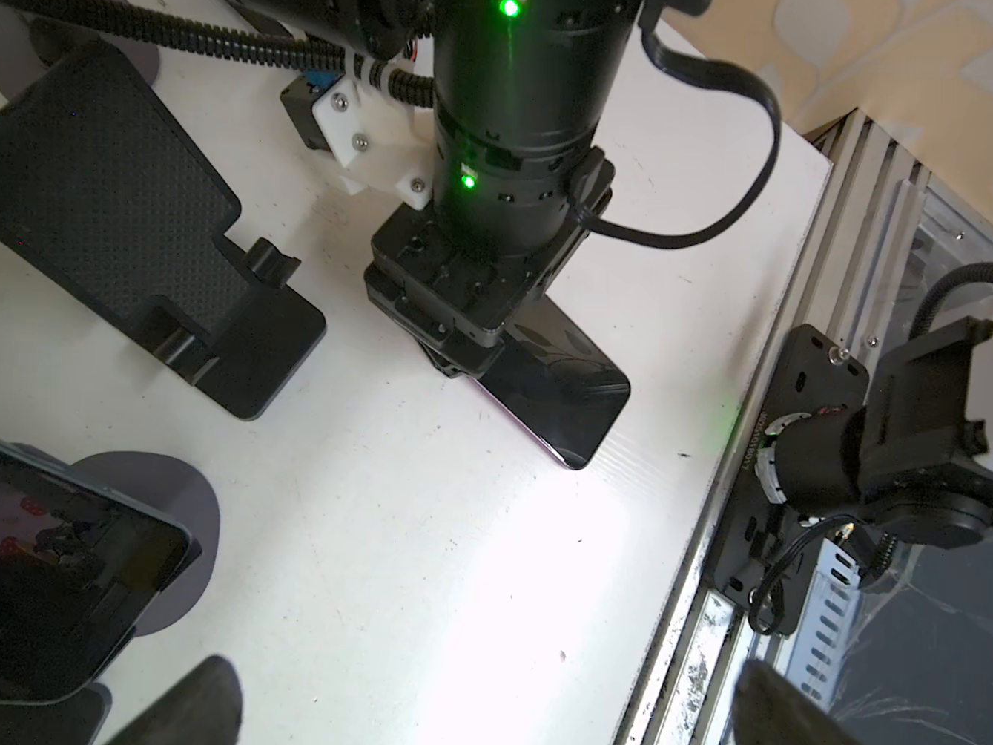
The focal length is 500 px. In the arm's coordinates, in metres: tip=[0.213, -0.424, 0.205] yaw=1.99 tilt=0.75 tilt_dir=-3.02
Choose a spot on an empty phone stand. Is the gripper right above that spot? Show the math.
Empty phone stand: at (100, 192)
Spot straight below the gripper: (392, 592)
Error right in the picture ≈ -0.115 m
Error up in the picture ≈ 0.137 m
Picture right, in the arm's axes = (cos(yaw), sin(yaw)) = (cos(1.99), sin(1.99)) = (-0.407, 0.913)
Picture up, in the arm's axes = (-sin(yaw), cos(yaw)) = (-0.913, -0.407)
Move = error right × picture right + error up × picture up = -0.115 × (-0.407, 0.913) + 0.137 × (-0.913, -0.407) = (-0.078, -0.161) m
Target = tip + move = (0.213, -0.424) + (-0.078, -0.161) = (0.135, -0.585) m
Distance to move = √((-0.078)² + (-0.161)²) = 0.179 m
Lined up (within 0.02 m)? 0.179 ≥ 0.02, so no
